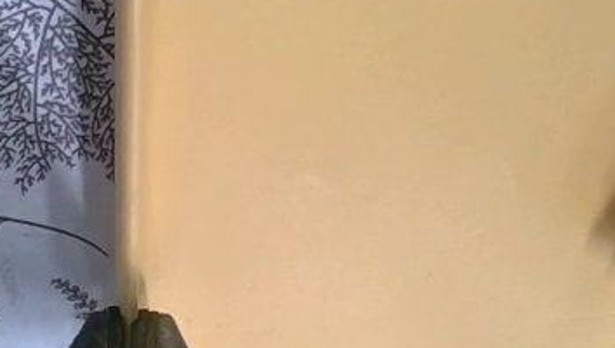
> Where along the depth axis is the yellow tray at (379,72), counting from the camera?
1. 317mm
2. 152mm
2
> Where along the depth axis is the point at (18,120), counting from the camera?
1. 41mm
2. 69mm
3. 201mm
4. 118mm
4
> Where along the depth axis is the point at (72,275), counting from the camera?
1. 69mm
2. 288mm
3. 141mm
3
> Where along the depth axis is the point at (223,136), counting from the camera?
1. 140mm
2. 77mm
1
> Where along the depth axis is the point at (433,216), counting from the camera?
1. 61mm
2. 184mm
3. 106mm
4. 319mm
2
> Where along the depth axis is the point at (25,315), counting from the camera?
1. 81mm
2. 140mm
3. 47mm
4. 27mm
2
